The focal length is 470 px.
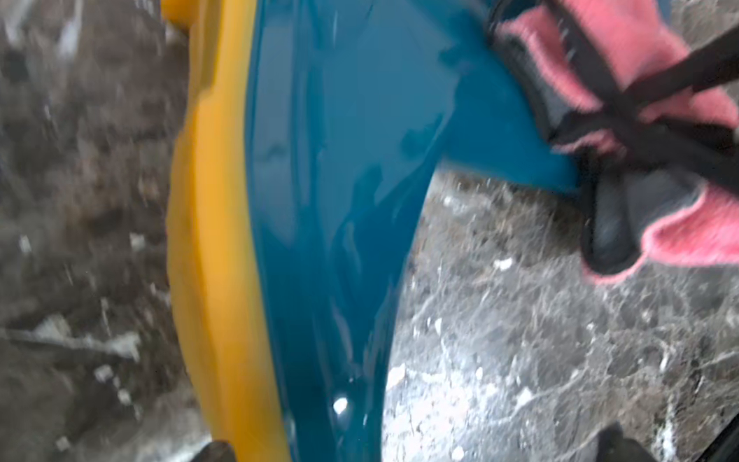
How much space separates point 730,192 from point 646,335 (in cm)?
12.0

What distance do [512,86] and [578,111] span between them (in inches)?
1.28

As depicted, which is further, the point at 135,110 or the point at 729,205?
the point at 135,110

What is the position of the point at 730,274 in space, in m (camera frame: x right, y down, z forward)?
(0.225, 0.025, 0.271)

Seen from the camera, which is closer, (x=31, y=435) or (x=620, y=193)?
(x=31, y=435)

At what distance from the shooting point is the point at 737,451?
0.833 feet

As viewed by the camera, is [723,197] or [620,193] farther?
[620,193]

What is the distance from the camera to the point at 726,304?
0.878 ft

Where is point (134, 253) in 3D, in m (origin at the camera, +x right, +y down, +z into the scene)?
(-0.085, 0.007, 0.184)

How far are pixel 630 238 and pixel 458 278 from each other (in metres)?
0.077

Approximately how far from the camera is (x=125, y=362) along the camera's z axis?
0.592ft

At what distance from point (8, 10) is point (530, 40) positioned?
203mm

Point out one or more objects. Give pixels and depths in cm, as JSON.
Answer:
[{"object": "pink cloth", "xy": [618, 21], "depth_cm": 18.6}]

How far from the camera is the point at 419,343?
0.211 meters

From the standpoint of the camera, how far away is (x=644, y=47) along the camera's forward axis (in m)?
0.183

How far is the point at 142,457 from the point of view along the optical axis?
17.9cm

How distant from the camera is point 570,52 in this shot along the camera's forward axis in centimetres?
19.0

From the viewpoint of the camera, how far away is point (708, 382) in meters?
0.257
